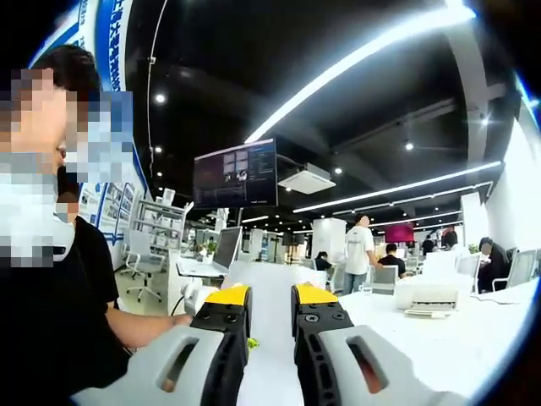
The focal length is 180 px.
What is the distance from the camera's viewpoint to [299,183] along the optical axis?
3588mm

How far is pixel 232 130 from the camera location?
275.0 centimetres

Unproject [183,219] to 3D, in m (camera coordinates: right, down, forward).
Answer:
(-2.315, 0.365, 4.323)

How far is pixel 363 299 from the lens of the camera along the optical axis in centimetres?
86.8

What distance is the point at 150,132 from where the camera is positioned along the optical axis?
2665mm

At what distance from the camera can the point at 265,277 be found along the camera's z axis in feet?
0.961

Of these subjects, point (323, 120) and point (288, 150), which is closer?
point (323, 120)

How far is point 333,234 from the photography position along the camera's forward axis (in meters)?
5.656

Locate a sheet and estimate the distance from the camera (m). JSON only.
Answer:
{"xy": [271, 297], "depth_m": 0.269}

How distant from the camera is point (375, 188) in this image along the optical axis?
12.842 feet

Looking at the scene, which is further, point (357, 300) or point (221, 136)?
point (221, 136)

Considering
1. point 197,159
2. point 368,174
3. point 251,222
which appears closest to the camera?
point 197,159

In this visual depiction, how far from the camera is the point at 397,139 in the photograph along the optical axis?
7.555ft

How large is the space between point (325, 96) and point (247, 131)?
1.403 metres

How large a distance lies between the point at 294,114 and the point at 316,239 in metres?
4.085

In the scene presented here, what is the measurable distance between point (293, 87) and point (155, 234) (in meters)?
4.535

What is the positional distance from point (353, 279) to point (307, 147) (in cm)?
232.4

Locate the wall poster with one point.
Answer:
(107,51)

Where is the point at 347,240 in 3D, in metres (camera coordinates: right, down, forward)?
(1.133, 0.515, 2.423)
